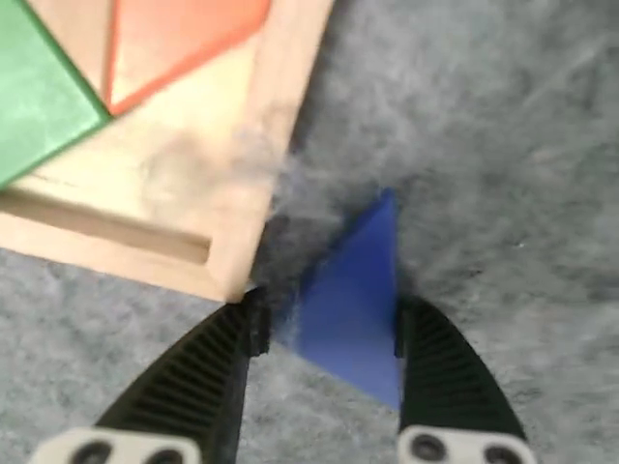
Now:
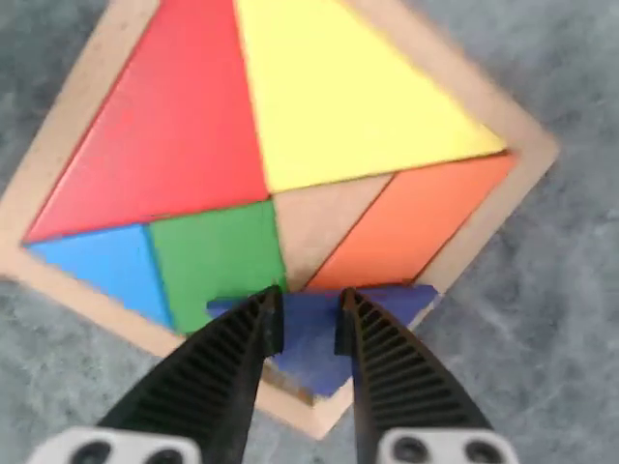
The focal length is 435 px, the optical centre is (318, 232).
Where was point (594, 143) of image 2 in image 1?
out of view
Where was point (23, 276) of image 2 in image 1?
out of view
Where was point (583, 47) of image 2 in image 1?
out of view
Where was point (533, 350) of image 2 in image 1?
[536, 15]
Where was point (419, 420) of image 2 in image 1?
on the gripper
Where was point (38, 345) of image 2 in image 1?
out of view
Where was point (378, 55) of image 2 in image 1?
out of view
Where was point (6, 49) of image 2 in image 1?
out of view
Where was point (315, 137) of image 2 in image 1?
out of view
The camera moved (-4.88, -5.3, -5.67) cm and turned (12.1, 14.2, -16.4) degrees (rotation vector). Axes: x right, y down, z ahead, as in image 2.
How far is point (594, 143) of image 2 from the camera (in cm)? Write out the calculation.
In image 1: out of view, so can't triangulate
Depth by eye ~ 13.3 cm
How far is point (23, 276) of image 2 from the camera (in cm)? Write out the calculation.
In image 1: out of view, so can't triangulate
Depth by eye ~ 12.5 cm
